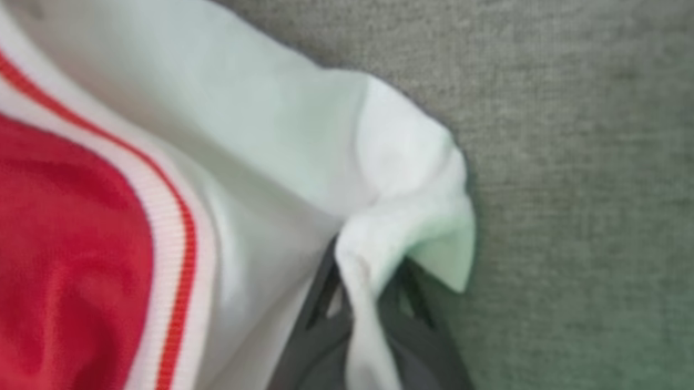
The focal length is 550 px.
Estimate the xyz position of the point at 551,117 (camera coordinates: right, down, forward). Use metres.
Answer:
(0.032, -0.012, 0.083)

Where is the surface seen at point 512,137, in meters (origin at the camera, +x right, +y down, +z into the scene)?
(0.026, -0.009, 0.085)

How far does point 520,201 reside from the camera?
85 mm

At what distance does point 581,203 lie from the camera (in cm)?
8.3

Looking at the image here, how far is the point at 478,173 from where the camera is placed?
8.6cm

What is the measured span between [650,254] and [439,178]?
1.34 inches

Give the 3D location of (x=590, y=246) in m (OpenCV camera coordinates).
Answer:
(0.038, 0.008, 0.082)

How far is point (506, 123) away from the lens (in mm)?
85

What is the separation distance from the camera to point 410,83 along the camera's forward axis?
89 mm

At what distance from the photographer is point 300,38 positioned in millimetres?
93

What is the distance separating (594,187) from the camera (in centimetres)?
8.2

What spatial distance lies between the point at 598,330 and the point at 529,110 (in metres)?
0.036

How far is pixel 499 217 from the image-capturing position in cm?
8.6

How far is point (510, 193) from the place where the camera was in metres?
0.085

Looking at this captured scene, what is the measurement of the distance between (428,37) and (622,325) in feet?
0.180

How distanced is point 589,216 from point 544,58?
26mm

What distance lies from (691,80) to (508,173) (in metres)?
0.030

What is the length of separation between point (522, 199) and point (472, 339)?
0.024 meters
